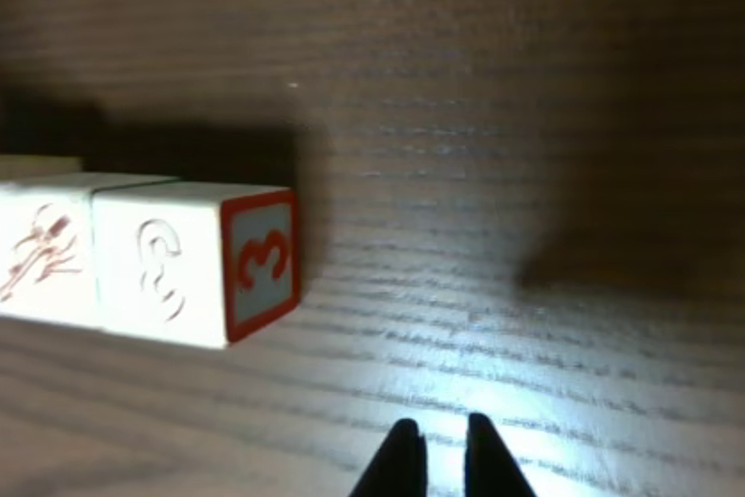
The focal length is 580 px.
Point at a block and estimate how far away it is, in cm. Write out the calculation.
Position in the image: (196, 239)
Endpoints: (100, 264), (296, 264)
Apparent size = 296 − 100 = 196 px
Physical size ≈ 3.9 cm
Depth = focal length × physical size ÷ apparent size = 580 × 3.9 ÷ 196 = 11.5 cm
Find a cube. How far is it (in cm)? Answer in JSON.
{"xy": [34, 211], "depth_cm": 11.6}
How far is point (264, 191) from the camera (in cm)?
12.2
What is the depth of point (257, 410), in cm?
14.8
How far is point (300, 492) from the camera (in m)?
0.149
